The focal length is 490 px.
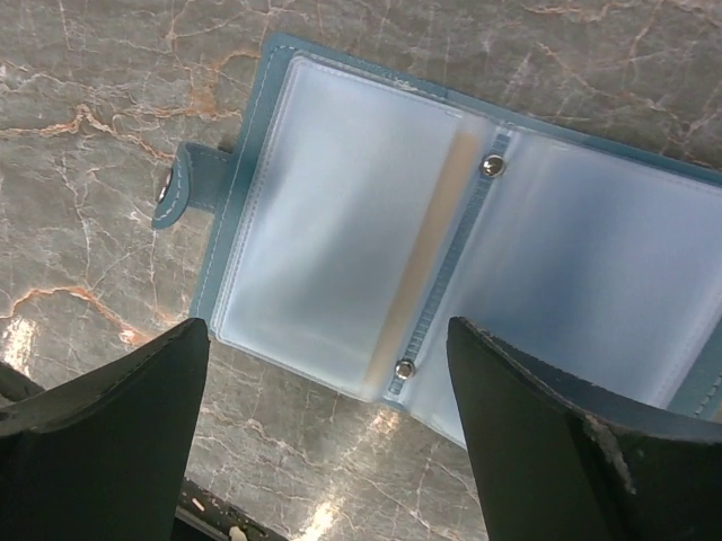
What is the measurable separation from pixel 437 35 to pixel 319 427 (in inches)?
5.43

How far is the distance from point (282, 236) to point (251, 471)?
98mm

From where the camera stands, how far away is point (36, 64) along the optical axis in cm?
16.4

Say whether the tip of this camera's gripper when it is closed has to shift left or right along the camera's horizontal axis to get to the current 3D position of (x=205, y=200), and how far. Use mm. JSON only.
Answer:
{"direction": "left", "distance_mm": 40}

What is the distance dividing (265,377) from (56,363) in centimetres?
8.9

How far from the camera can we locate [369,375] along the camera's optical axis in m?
0.162

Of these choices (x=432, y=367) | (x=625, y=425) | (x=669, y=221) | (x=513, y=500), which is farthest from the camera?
(x=432, y=367)

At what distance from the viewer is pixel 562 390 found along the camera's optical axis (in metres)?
0.091

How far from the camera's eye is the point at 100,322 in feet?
0.599

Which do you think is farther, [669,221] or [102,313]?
[102,313]

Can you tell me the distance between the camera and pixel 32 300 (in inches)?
7.27

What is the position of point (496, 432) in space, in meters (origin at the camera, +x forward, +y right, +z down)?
(0.107, 0.029, 0.035)

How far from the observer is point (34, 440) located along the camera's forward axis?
0.197 feet

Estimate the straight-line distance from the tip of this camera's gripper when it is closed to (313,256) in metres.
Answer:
0.024

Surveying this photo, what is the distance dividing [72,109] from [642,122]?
0.185m

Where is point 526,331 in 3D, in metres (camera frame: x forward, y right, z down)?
(0.149, 0.049, 0.018)

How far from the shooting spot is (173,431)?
0.371 ft

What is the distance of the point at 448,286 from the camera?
6.00 inches

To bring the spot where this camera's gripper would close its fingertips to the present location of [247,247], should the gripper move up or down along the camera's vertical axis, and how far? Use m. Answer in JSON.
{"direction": "up", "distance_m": 0.025}

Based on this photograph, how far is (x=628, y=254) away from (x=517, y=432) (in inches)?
2.78

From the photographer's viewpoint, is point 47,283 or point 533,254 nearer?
point 533,254

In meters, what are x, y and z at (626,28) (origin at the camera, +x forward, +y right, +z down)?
(0.140, 0.074, -0.068)

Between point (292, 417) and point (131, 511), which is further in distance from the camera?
point (292, 417)

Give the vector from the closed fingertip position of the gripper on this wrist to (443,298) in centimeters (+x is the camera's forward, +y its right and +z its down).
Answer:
(0.5, 3.6, -0.9)

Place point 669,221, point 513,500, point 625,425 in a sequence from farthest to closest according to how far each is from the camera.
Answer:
point 669,221 → point 513,500 → point 625,425

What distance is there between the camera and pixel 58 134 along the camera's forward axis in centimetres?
16.8

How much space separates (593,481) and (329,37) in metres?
0.136
